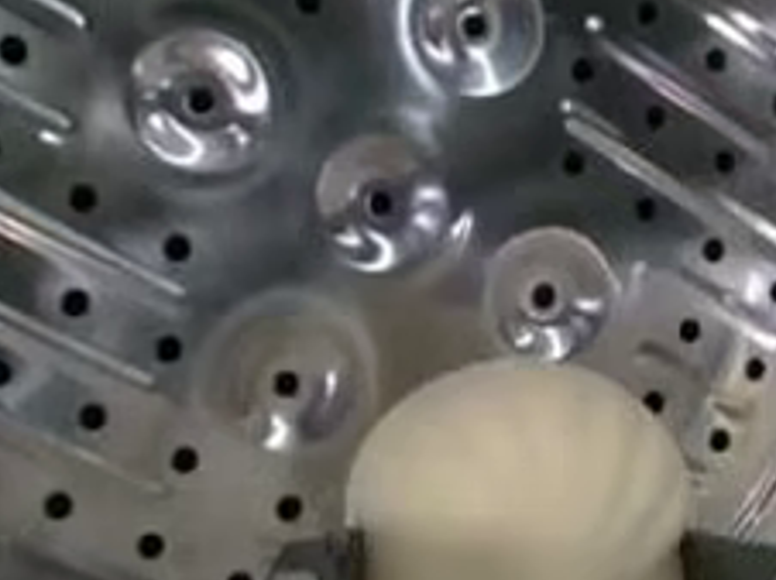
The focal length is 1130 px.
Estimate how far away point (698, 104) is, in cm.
31.3
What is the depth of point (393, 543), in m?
0.23
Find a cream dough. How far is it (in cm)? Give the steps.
Pixel: (516, 489)
Edge pixels: (351, 513), (688, 513)
Apparent size = 688 - 351 = 337 px
Real size ≈ 6.9 cm
Depth = focal length · real size / apparent size = 1130 · 6.9 / 337 = 23.1 cm
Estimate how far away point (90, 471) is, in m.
0.28
